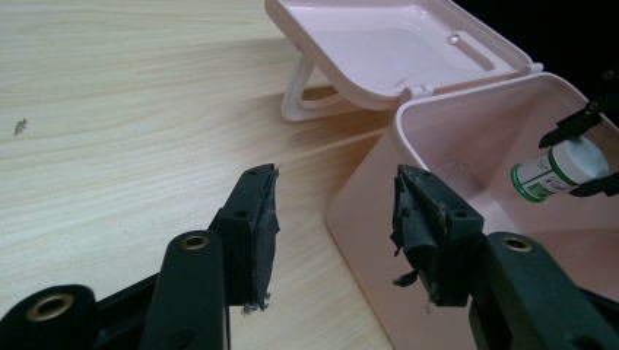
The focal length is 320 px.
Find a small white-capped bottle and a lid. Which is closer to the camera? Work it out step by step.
Small white-capped bottle: pixel (573, 164), depth ≈ 24.3 cm
Lid: pixel (387, 47), depth ≈ 29.3 cm
Comparison: 24.3 < 29.3
Answer: small white-capped bottle
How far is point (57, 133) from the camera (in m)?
0.241
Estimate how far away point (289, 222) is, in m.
0.264
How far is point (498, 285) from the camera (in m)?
0.061
